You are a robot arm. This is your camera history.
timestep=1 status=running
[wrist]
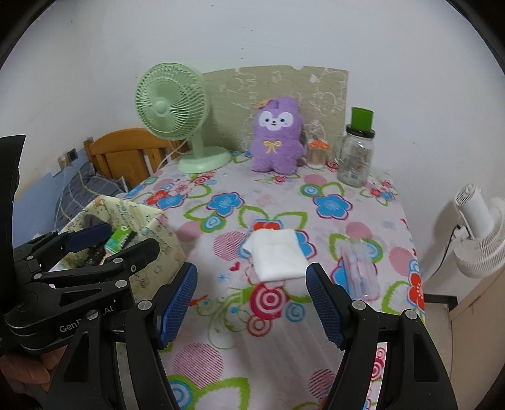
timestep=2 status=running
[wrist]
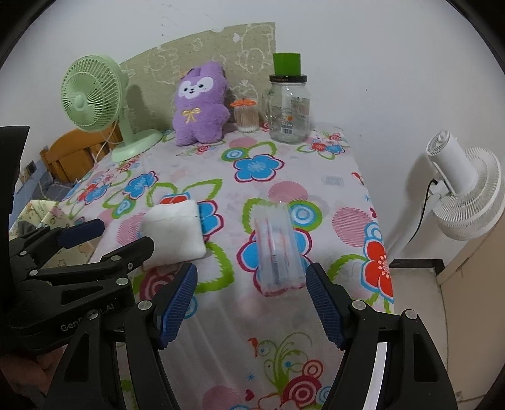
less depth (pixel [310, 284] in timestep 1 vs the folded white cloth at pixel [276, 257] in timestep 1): Pixel [310, 284] in timestep 1
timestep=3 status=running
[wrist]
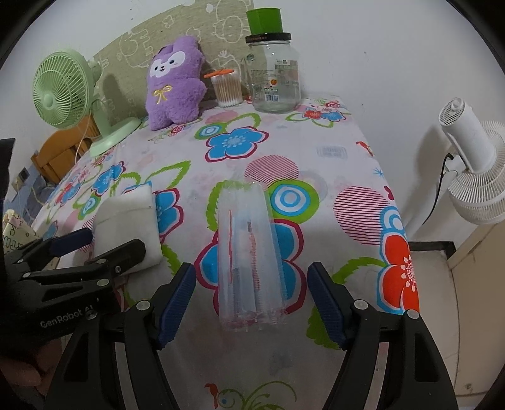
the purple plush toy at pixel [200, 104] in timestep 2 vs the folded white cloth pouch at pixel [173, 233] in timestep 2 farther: The purple plush toy
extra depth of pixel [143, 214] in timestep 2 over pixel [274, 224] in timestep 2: 2.8 inches
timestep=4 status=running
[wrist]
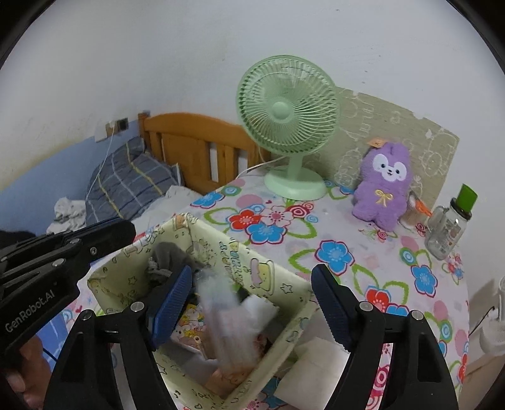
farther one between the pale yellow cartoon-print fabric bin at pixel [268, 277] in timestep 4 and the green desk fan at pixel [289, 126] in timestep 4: The green desk fan
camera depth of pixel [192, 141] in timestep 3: 10.5 inches
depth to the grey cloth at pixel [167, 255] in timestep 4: 8.0 inches
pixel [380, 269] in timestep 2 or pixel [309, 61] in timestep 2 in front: Pixel [380, 269] in timestep 2
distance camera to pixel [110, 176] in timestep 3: 10.2 inches
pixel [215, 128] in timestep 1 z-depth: 24.5 inches
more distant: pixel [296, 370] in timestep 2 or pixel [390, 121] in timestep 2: Pixel [390, 121] in timestep 2
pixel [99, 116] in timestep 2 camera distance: 11.8 inches
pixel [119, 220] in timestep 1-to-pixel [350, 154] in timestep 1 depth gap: 3.5 inches
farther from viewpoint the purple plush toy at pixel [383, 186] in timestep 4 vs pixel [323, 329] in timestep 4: The purple plush toy at pixel [383, 186] in timestep 4
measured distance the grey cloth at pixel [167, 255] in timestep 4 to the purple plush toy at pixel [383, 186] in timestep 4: 17.1 inches
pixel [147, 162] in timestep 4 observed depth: 35.7 inches
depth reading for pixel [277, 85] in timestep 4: 11.5 inches
